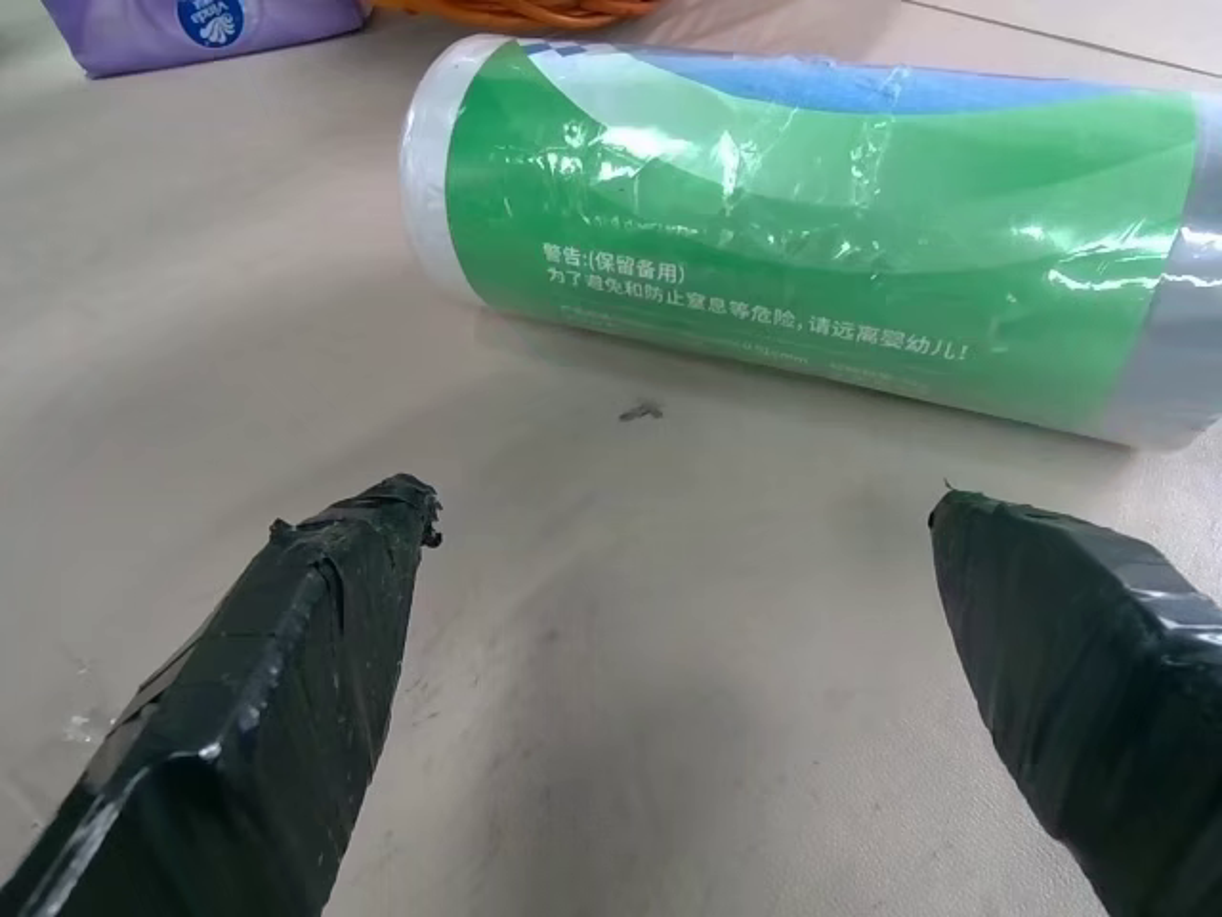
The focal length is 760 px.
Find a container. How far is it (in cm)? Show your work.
Pixel: (812, 218)
Endpoints: (803, 372), (829, 62)
Size in pixels = √((829 − 803)² + (372 − 62)²) = 311 px
Actual size ≈ 5.5 cm
Distance from the camera = focal length × actual size ÷ size in pixels = 760 × 5.5 ÷ 311 = 13.4 cm
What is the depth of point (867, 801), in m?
0.109
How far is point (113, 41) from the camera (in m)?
0.285
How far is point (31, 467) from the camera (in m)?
0.161
